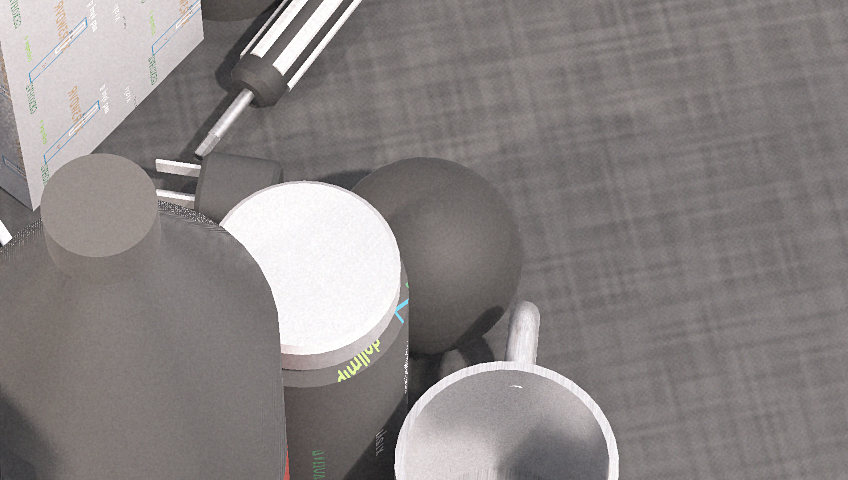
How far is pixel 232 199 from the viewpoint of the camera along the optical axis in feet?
3.99

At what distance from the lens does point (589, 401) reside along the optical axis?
1.12 meters

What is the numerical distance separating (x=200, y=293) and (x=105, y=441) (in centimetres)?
4.8

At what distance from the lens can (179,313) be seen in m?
0.93

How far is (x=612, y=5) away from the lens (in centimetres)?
128.9

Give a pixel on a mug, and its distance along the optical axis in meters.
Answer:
(507, 421), 1.165 meters

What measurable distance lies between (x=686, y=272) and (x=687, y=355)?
0.106ft

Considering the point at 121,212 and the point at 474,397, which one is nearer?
the point at 121,212

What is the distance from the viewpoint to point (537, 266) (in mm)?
1240

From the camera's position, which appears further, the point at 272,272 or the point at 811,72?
the point at 811,72

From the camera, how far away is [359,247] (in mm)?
1082

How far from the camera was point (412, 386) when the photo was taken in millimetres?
1218

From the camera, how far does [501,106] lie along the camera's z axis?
126.9 centimetres

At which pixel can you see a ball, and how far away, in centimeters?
(448, 248), 117.1 centimeters

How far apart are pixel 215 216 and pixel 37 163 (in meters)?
0.07

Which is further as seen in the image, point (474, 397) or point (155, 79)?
point (155, 79)

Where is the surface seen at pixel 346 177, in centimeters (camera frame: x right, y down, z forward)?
(-2.8, -2.2, 125.5)

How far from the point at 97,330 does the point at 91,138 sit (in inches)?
13.35

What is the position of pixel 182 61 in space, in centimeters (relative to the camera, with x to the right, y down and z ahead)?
(-8.8, -6.5, 127.7)
